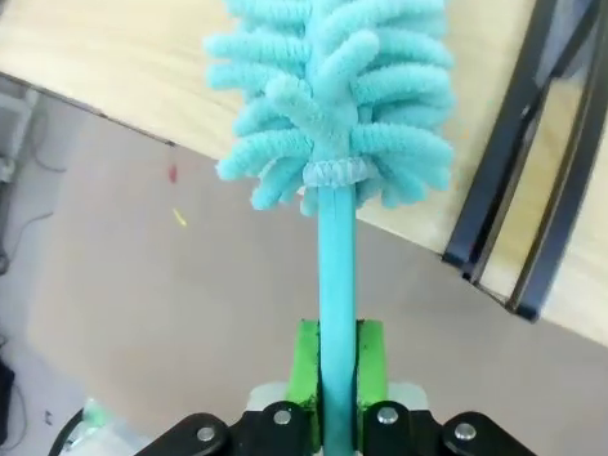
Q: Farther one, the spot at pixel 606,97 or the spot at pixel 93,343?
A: The spot at pixel 93,343
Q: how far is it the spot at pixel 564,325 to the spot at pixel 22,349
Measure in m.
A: 2.341 meters
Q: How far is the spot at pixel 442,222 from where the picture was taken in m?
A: 0.214 meters
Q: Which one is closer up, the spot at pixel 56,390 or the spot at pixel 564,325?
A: The spot at pixel 564,325
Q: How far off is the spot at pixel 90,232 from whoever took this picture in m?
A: 0.687 meters
